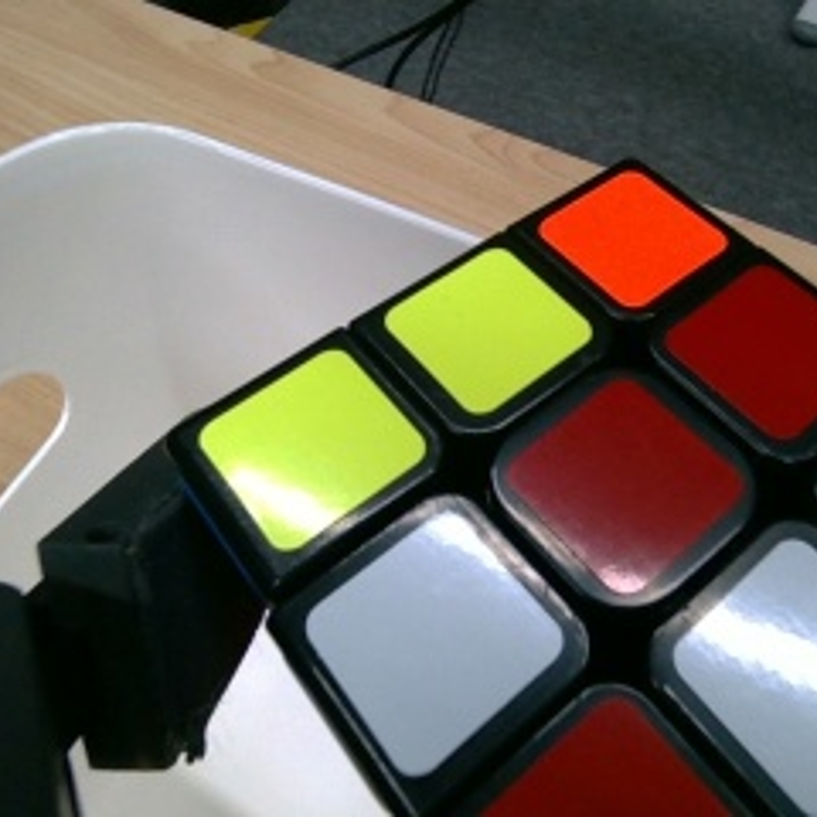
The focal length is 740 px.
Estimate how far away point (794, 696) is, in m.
0.061
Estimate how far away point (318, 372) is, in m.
0.076
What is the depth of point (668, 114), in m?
1.225
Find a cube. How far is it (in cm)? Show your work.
Pixel: (617, 512)
Opposite edges: (555, 408), (696, 566)
Size in the image = √((696 - 555)² + (566 - 408)²) = 212 px
Physical size ≈ 2.0 cm
Depth = focal length · physical size / size in the image = 740 · 2.0 / 212 = 7.0 cm
